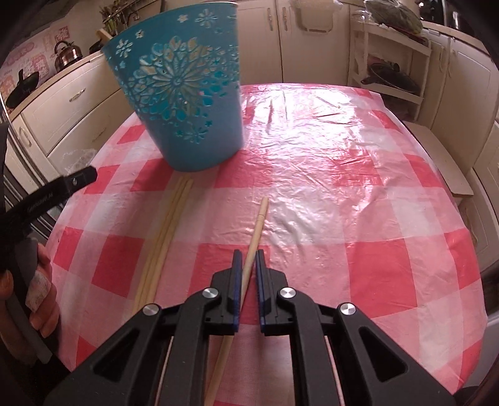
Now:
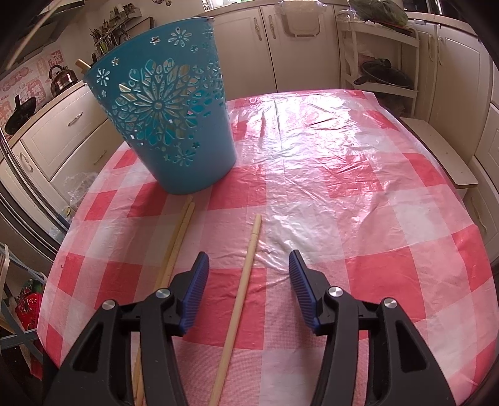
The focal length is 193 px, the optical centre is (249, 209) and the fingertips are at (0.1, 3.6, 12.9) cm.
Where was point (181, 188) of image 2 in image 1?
[187, 165]
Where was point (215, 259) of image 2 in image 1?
[221, 235]
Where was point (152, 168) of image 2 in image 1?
[160, 143]
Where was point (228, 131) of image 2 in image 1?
[240, 114]
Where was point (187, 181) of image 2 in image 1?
[195, 158]
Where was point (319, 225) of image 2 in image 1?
[322, 210]
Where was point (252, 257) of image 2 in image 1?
[258, 236]
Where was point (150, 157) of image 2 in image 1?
[160, 132]
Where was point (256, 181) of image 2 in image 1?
[263, 164]
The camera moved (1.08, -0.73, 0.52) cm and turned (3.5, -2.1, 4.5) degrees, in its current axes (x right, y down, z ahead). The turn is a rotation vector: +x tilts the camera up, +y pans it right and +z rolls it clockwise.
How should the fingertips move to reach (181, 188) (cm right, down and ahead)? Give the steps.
Match in image 1: (187, 165)
Lens distortion: small
With the camera's turn undone = (187, 165) rotated by (-3.5, 2.1, -4.5) degrees = (193, 182)
Shift in x = 193 - 181 = 12 px
Pixels from centre = 193 - 249 = -56 px
Depth = (focal length * move right - pixels from centre * move ahead) / shift = (193 * 1.08 - (-56) * 0.52) / 12 = (208.44 - (-29.12)) / 12 = 237.56 / 12 = 19.8 cm
Right of the camera: about -7.4 cm
Down from the camera: about -2.2 cm
From the fingertips = (right, down, depth) - fingertips = (-7.4, -2.2, 19.8) - (0.1, 3.6, 12.9) = (-7.5, -5.8, 6.9) cm
If I closed now, would that point be between the fingertips? no
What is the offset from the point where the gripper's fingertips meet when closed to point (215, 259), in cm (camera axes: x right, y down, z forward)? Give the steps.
Match in image 1: (221, 235)
Lens distortion: small
With the camera's turn undone = (221, 235) rotated by (-3.5, 2.1, -4.5) degrees = (231, 249)
Shift in x = 231 - 215 = 16 px
Pixels from centre = 231 - 249 = -18 px
Depth = (focal length * move right - pixels from centre * move ahead) / shift = (193 * 1.08 - (-18) * 0.52) / 16 = (208.44 - (-9.36)) / 16 = 217.8 / 16 = 13.6 cm
Right of the camera = (x - centre x) * depth / focal length = (215 - 249) * 13.6 / 193 = -2.4 cm
Down from the camera = (y - centre y) * depth / focal length = (259 - 209) * 13.6 / 193 = 3.5 cm
From the fingertips = (right, down, depth) - fingertips = (-2.4, 3.5, 13.6) - (0.1, 3.6, 12.9) = (-2.5, -0.1, 0.7) cm
If I closed now, would that point be between the fingertips? maybe
